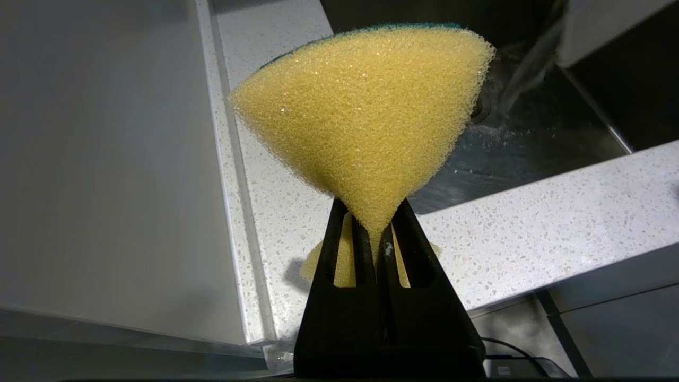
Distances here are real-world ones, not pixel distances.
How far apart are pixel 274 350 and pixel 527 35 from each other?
0.798m

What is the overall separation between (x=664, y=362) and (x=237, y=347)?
0.902m

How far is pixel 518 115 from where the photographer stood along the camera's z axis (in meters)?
0.679

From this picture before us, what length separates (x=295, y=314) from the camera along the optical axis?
32.2 cm

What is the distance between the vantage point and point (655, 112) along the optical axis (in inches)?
21.83

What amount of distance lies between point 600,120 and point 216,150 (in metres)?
0.694

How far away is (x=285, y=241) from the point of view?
354mm

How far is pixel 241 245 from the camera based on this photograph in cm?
30.9

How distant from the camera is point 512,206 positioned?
0.360 m

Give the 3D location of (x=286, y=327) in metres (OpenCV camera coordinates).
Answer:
(-0.051, 0.121, 0.318)

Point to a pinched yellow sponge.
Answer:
(366,117)

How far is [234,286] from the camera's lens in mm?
285

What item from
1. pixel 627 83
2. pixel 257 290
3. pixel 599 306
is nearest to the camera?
pixel 257 290

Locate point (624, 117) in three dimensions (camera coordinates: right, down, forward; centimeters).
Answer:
(50.0, -13.9, 60.6)

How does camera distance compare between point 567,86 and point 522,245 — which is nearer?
point 522,245

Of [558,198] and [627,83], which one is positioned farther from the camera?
[627,83]

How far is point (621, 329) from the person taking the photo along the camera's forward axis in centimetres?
79.0

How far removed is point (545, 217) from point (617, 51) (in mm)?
442
